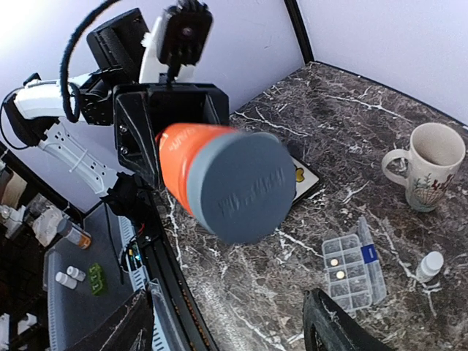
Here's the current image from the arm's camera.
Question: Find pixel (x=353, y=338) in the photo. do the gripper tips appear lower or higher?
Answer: Higher.

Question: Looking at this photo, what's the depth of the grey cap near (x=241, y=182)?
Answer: Around 10.3 cm.

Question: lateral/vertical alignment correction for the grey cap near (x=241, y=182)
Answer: 0.5 cm to the right, 4.0 cm up.

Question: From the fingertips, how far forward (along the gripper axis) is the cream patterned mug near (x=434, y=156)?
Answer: Around 24.0 cm.

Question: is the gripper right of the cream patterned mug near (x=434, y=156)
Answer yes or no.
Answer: No.

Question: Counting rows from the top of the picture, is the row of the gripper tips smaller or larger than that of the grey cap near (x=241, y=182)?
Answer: Larger.

